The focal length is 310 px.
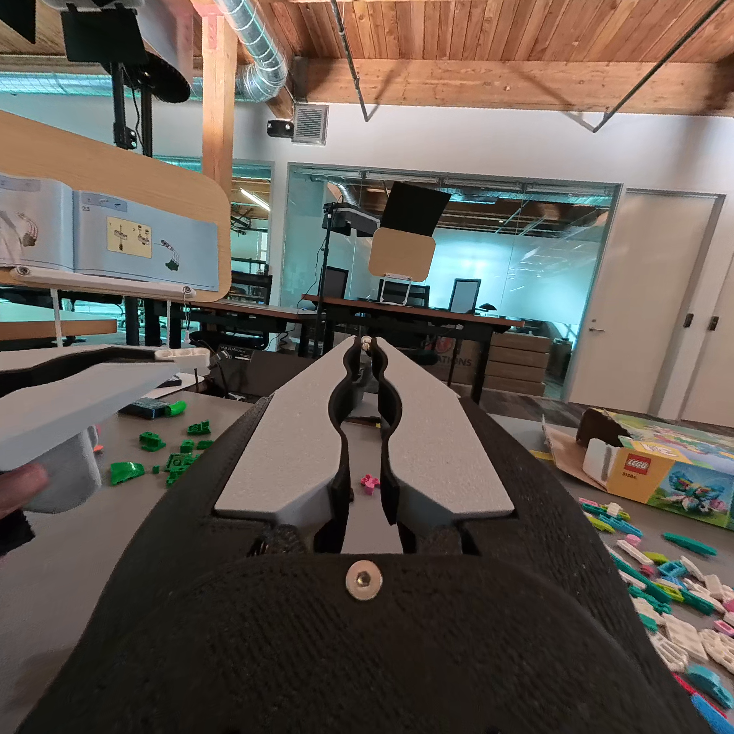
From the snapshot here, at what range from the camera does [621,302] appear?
11.431 ft

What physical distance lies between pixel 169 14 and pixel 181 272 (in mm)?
3056

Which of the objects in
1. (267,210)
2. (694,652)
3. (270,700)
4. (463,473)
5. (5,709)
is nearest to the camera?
(270,700)

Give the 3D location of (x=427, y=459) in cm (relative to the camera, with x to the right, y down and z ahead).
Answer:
(1.5, 2.3, 7.6)

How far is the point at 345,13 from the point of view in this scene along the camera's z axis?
2841 millimetres

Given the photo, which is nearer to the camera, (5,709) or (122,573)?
(122,573)

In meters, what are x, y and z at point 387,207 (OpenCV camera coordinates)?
(0.097, -0.760, 1.463)

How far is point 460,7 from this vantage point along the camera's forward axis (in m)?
2.65

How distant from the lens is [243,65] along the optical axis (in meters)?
2.77

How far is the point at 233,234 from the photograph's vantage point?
4.60m

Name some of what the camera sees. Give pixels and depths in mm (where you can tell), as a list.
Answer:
- small pale pin [366, 340]
- white beam [182, 353]: 152 mm

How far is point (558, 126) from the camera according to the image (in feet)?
10.62

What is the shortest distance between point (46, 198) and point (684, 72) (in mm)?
4963

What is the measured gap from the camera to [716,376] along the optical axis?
343.4cm

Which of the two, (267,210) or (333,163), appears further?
(267,210)

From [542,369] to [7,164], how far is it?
4.26m

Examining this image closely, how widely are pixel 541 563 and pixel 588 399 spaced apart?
4528 millimetres

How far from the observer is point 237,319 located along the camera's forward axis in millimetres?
1949
